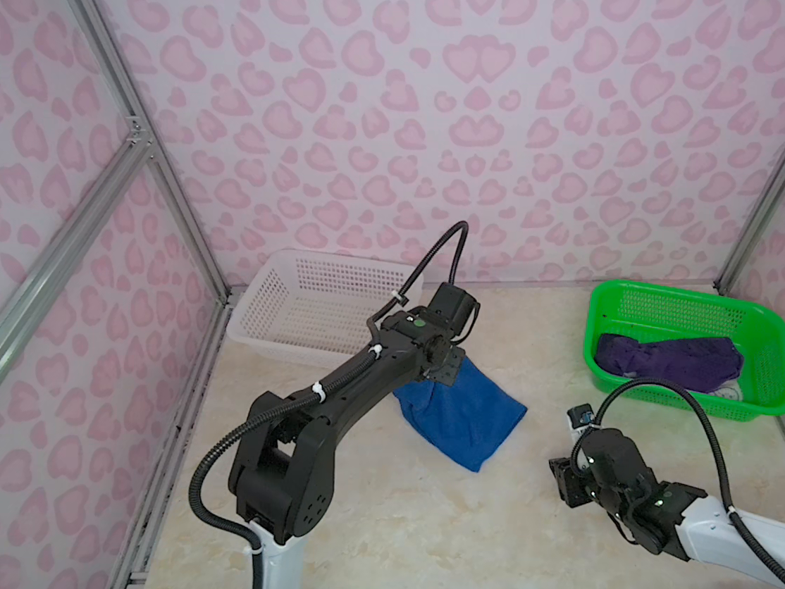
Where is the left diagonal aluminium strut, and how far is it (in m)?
(125, 160), 0.881 m
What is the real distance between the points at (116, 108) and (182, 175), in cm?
16.6
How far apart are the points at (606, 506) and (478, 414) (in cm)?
32.7
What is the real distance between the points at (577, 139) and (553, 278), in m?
0.355
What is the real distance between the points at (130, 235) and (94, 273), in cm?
12.5
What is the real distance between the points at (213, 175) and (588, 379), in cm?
84.7
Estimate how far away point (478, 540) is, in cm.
86.3
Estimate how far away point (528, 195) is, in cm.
108.6
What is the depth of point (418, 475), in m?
0.941
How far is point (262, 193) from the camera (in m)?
1.075
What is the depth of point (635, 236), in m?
1.166
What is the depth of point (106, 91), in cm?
87.2
